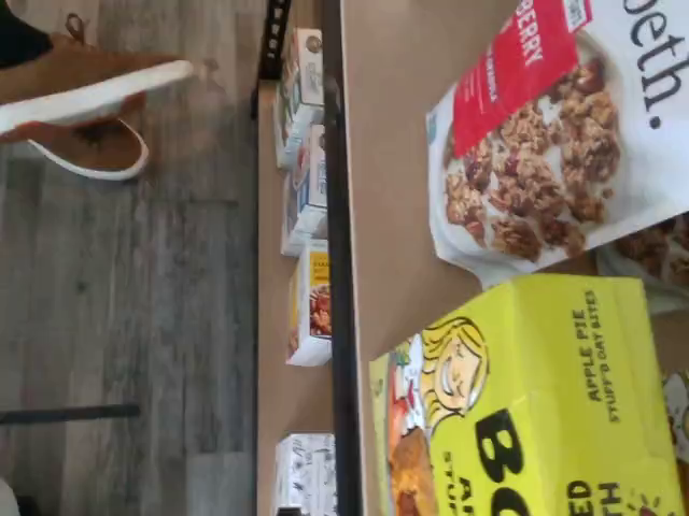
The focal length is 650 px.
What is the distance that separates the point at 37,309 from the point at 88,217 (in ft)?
0.554

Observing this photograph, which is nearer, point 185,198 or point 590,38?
point 590,38

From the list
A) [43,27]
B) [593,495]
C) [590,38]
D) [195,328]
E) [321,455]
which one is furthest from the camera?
[43,27]

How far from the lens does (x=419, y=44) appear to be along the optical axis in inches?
16.53

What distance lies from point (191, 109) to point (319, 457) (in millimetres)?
705

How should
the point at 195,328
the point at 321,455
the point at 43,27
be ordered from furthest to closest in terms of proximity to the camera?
the point at 43,27
the point at 195,328
the point at 321,455

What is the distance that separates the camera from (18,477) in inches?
36.45

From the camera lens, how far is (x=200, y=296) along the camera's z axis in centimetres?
107.1

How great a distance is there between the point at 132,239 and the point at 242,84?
0.369 metres

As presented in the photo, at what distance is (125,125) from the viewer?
1078mm

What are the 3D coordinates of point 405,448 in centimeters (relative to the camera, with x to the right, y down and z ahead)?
(2.2, 7.7, 27.9)

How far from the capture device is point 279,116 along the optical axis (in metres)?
1.057

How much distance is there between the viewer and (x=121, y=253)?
1066mm

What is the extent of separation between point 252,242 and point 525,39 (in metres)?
0.862

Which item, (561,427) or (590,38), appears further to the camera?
(590,38)

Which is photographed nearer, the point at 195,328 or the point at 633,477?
the point at 633,477

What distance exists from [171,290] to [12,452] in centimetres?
32.3

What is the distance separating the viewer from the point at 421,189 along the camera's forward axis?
1.256 ft

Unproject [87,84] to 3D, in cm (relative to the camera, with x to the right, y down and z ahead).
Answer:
(-38.6, -26.9, 94.8)

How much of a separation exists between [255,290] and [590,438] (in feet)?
3.072

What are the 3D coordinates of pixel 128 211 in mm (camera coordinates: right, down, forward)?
(-377, -98, 1093)

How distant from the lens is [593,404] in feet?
0.634

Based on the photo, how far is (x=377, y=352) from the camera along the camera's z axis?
1.136 feet
